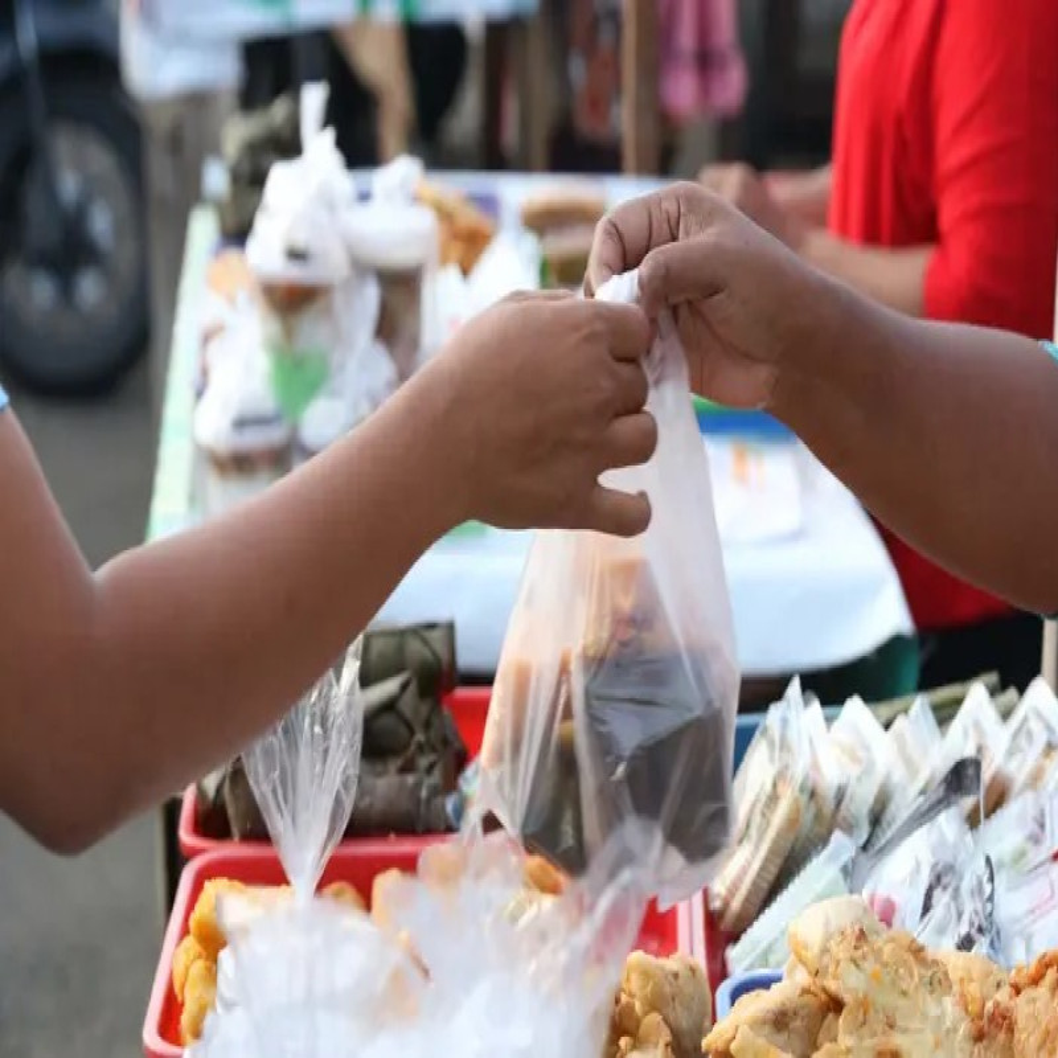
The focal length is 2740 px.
Question: I want to know how far the fried food piece located at (827, 929) is from the camera. Roughly is fine. Tell me briefly.
Answer: Estimated at 5 feet.

Question: Can you measure pixel (68, 815) to the clear plastic bag located at (623, 669)? Roughly is fine. Answer in a sentence.
Answer: I get 1 foot.

Question: depth from camera for the clear plastic bag located at (623, 669)
Roughly is fine. Tell me briefly.
Answer: About 5 feet from the camera.

Question: Say the depth of pixel (755, 315). Roughly is fine. Answer in a sentence.
Answer: That's 5 feet.

Question: Which one is more distant from the lens: pixel (1049, 237) or pixel (249, 861)? Answer in a sentence.
Answer: Pixel (1049, 237) is further.

Question: Could you tell me how far apart pixel (1049, 237) and pixel (755, 315) really are? Roughly is fine. Answer in a sentence.
Answer: I'd say 2 feet.

Question: How far away from the viewer does pixel (68, 815) sit? Roughly is fine. Tell me briefly.
Answer: Depth: 4 feet.

